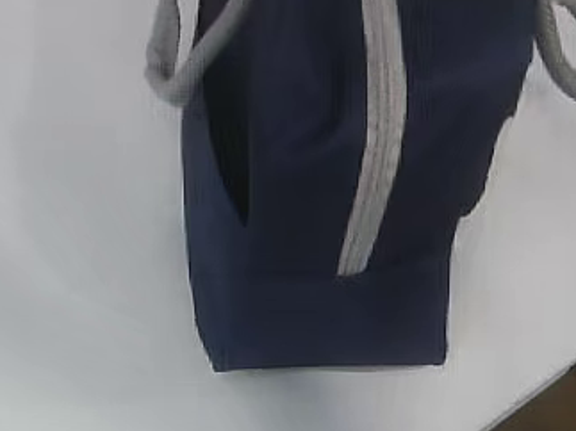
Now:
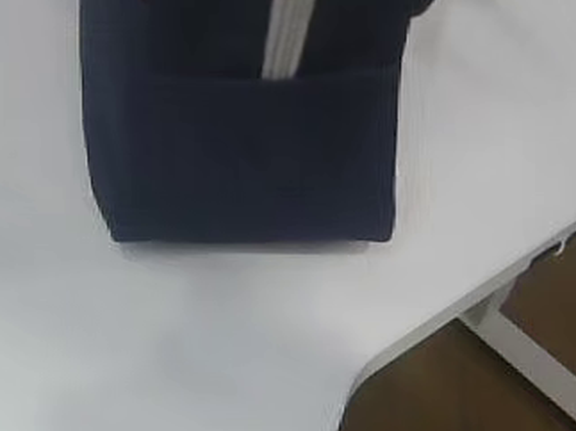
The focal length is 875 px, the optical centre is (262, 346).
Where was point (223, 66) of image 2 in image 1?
[305, 269]
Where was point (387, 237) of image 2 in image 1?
[441, 362]
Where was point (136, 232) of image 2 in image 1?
[232, 367]
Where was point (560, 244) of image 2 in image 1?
out of view
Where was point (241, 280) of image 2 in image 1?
[318, 399]
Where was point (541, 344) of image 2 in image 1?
out of view
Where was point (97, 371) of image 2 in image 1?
out of view
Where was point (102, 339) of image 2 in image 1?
out of view
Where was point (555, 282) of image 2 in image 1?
out of view
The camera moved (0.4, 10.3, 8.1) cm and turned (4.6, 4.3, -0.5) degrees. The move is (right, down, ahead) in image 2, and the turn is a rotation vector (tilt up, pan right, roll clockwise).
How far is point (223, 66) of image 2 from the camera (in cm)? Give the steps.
In image 1: (305, 269)
Lens distortion: small
Without the rotation = (305, 269) rotated by (-4.6, -4.3, 0.5) degrees = (240, 340)
Disparity in y = 340 - 66 = 274 px
Pixels from centre = 340 - 346 = -6 px
Depth = (focal length × move down - pixels from centre × move ahead) / disparity = (875 × 10.3 - (-6) × 8.1) / 274 = (9012.5 - (-48.6)) / 274 = 9061.1 / 274 = 33.1 cm
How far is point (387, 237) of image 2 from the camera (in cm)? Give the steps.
In image 1: (441, 362)
Lens distortion: small
Without the rotation = (441, 362) rotated by (-4.6, -4.3, 0.5) degrees = (374, 433)
Disparity in y = 433 - 237 = 196 px
Pixels from centre = 433 - 346 = 87 px
Depth = (focal length × move down - pixels from centre × move ahead) / disparity = (875 × 10.3 - 87 × 8.1) / 196 = (9012.5 - 704.7) / 196 = 8307.8 / 196 = 42.4 cm
